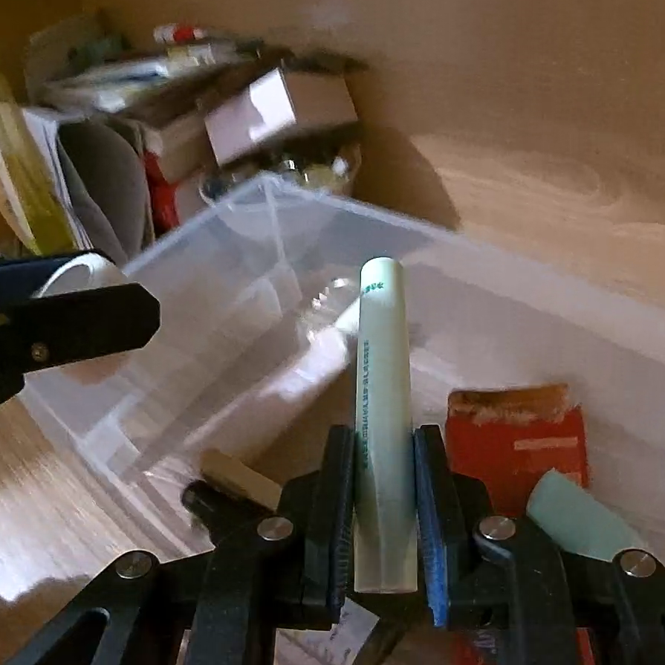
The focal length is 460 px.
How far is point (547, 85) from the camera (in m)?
0.220
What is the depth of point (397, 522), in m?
0.101
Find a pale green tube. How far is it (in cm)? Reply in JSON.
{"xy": [384, 492], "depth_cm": 10.5}
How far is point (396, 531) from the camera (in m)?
0.100
